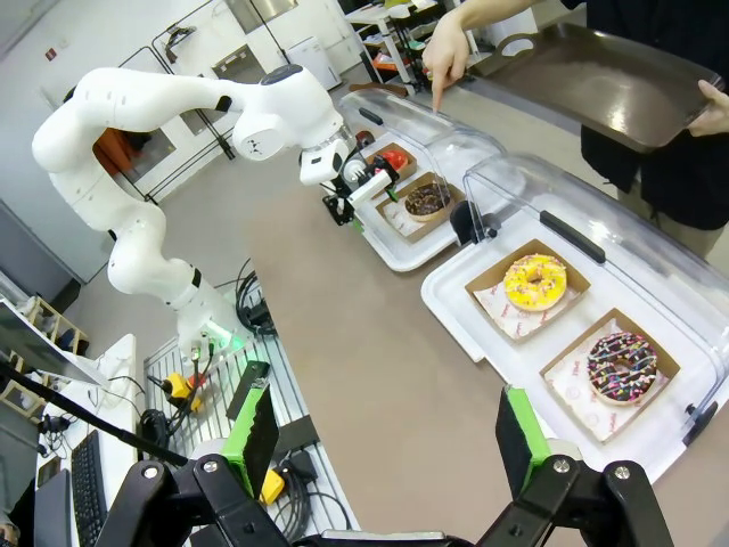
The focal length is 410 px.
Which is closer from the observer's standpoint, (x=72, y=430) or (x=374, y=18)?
(x=72, y=430)

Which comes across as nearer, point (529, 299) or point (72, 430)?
point (529, 299)

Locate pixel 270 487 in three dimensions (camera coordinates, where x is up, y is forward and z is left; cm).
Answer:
(-38.4, 69.5, 17.6)

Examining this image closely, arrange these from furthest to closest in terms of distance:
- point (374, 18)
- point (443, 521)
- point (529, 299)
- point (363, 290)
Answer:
point (374, 18), point (363, 290), point (529, 299), point (443, 521)

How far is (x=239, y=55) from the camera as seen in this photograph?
3.538 m

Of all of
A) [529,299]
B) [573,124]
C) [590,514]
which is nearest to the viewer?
[590,514]

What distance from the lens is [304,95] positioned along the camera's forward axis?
0.585 meters

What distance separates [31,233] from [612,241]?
481.4 centimetres

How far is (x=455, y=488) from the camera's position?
47.0 centimetres

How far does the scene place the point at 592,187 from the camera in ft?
1.596

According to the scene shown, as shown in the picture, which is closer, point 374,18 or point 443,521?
point 443,521

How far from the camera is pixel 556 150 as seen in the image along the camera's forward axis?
6.764 ft

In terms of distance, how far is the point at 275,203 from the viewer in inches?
42.90

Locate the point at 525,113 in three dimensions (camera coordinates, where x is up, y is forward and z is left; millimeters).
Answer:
(1079, 2398, -1037)

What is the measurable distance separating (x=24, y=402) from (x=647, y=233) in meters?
3.547

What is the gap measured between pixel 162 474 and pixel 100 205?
83.9cm

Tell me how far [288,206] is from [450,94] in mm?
2412

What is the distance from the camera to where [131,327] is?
2730mm

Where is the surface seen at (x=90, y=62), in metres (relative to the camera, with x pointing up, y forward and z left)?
(2.043, 2.892, 2.565)

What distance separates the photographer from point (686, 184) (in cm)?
54.1

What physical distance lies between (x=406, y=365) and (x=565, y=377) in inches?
9.37

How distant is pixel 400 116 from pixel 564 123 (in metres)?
1.956

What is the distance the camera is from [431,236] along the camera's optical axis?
29.87 inches
